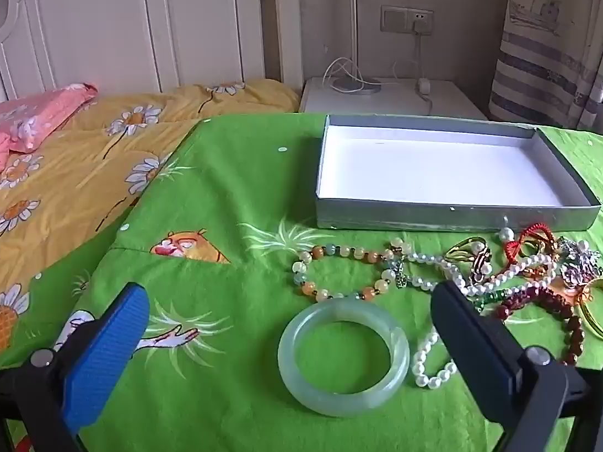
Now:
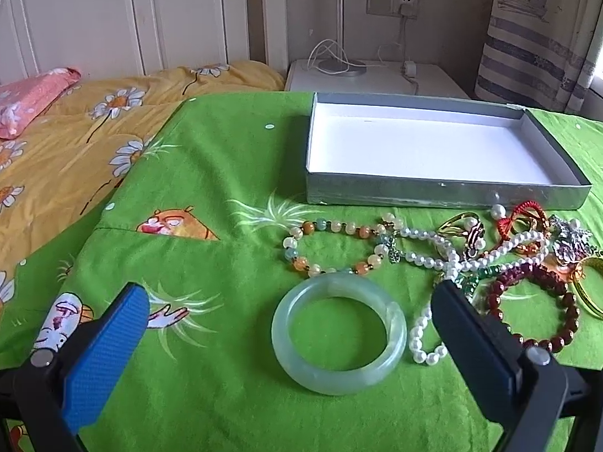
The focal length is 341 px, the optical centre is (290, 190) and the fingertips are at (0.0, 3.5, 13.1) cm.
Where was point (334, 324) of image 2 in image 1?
[339, 349]
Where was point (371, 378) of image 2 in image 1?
[373, 401]
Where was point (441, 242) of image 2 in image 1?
[448, 267]
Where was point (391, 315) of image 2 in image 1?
[395, 340]
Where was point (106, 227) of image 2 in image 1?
[120, 248]
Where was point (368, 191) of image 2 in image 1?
[378, 216]
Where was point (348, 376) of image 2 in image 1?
[351, 399]
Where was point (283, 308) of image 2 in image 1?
[290, 331]
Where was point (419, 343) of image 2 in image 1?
[421, 367]
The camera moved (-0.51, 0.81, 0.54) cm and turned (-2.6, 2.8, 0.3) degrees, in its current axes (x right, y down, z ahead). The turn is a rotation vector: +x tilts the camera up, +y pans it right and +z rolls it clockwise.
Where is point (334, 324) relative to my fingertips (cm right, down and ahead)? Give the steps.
Same point in image 1: (339, 349)
Lens distortion: too large to triangulate
Depth by eye ≈ 19.9 cm
Right of the camera ≈ 2.7 cm
Down from the camera ≈ 8.3 cm
From the fingertips = (right, down, depth) − fingertips = (2.7, 8.3, 19.9) − (0.0, 3.5, 13.1) = (2.7, 4.8, 6.8) cm
Between the fingers? no
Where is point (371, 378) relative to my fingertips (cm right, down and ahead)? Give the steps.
Same point in image 1: (373, 401)
Lens distortion: too large to triangulate
Depth by eye ≈ 15.7 cm
Right of the camera ≈ 4.3 cm
Down from the camera ≈ 9.9 cm
From the fingertips = (right, down, depth) − fingertips = (4.3, 9.9, 15.7) − (0.0, 3.5, 13.1) = (4.3, 6.4, 2.6) cm
Between the fingers? no
